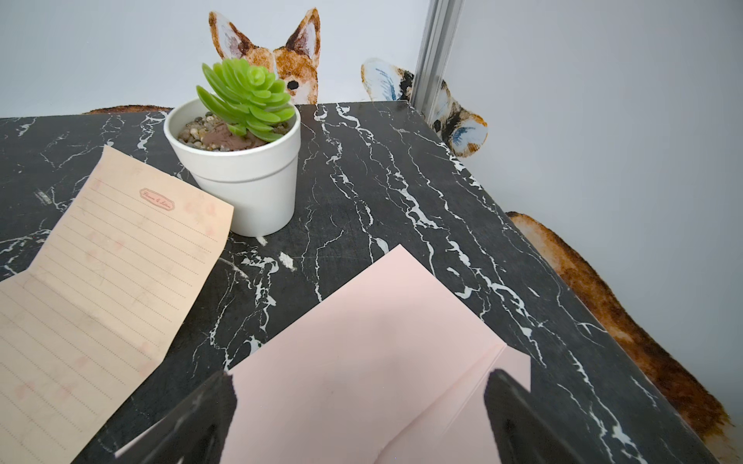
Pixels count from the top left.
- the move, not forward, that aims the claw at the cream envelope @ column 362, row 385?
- Right by 0 mm; down by 66 mm
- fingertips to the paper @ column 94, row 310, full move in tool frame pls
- Left by 183 mm; down by 34 mm; forward by 73 mm
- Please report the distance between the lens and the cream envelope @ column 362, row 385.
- 165 mm
